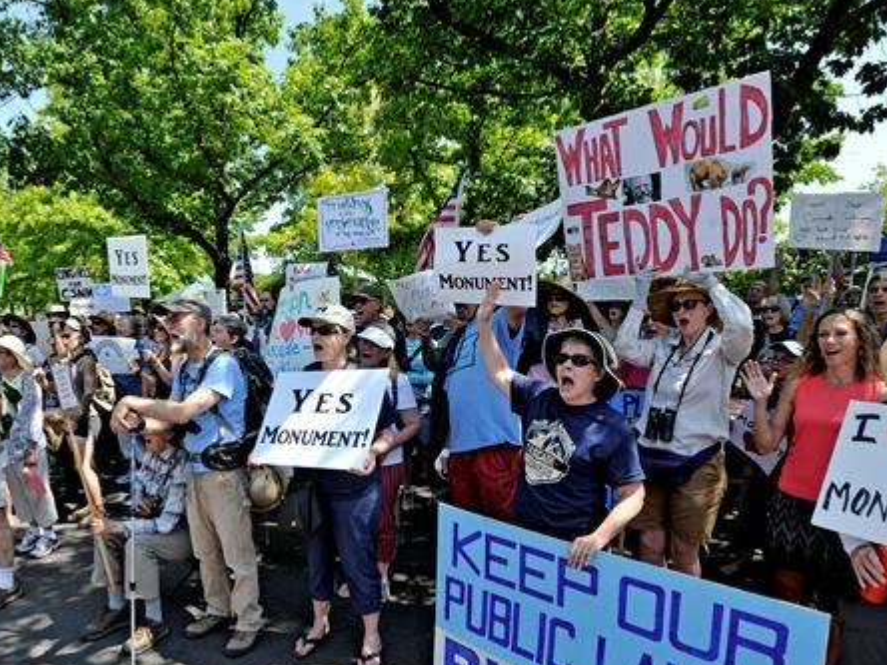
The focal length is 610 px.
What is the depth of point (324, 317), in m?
2.790
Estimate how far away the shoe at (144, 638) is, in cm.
319.0
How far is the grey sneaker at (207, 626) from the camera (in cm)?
336.0
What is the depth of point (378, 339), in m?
3.341
